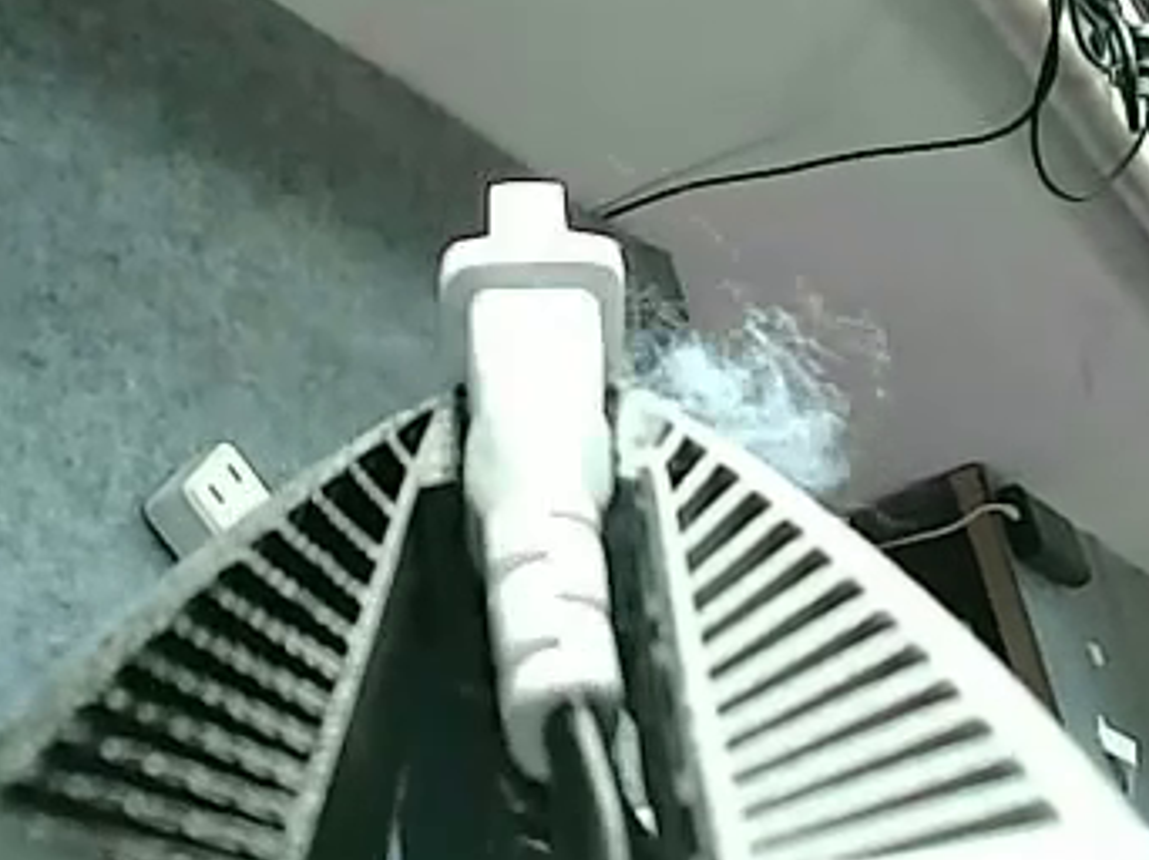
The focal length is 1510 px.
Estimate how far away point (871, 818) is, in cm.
8.6
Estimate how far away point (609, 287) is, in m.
0.141
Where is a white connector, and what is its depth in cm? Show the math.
Position in the image: (532, 290)
Opposite edges: (465, 480), (609, 480)
Apparent size = 609 - 465 = 144 px
Real size ≈ 1.2 cm
Distance from the camera = focal length * real size / apparent size = 1510 * 1.2 / 144 = 12.6 cm
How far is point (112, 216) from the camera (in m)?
0.489
